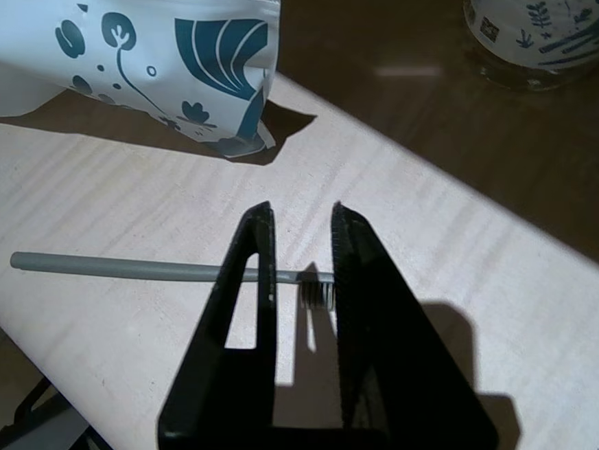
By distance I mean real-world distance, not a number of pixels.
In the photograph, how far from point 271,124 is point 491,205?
114mm

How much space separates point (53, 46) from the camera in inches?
6.95

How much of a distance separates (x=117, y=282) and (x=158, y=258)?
24 millimetres

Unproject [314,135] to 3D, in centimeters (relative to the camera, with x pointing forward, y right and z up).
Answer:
(23.0, 0.8, 4.6)

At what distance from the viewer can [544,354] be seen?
18.4 centimetres

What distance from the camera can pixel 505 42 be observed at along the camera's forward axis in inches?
7.66

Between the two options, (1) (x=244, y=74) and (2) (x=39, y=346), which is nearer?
(1) (x=244, y=74)

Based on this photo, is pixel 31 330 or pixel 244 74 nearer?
pixel 244 74

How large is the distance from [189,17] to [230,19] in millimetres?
15

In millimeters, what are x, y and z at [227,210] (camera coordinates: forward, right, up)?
(226, -37, 8)

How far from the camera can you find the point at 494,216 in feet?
0.673

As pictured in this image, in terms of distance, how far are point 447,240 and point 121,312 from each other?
0.158 m

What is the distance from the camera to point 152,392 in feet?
0.645

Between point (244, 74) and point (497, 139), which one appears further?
point (497, 139)

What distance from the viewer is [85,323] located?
0.212m

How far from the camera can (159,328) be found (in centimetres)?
20.7

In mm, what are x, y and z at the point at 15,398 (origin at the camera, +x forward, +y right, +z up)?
(994, -671, -410)

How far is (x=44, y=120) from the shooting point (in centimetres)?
25.8

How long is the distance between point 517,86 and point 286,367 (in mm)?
170

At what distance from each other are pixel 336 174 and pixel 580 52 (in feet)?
0.366

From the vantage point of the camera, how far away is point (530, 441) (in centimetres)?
17.7
